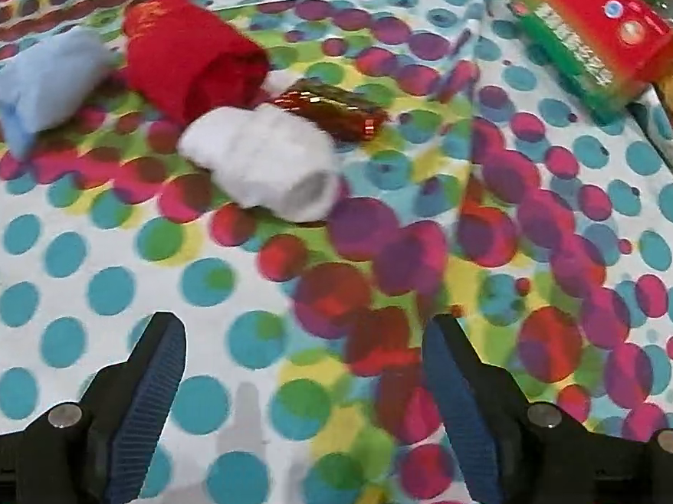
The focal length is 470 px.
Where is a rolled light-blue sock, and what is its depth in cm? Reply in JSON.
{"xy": [48, 87], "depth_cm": 22.1}
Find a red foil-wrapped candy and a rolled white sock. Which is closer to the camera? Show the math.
Red foil-wrapped candy: at (332, 108), depth ≈ 22.0 cm
Rolled white sock: at (267, 160), depth ≈ 18.1 cm
Compare the depths: 18.1 < 22.0
Closer to the camera: rolled white sock
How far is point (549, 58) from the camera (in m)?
0.271
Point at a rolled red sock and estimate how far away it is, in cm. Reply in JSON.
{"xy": [190, 64], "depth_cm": 20.4}
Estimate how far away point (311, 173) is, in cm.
18.5
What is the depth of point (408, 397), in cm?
14.9
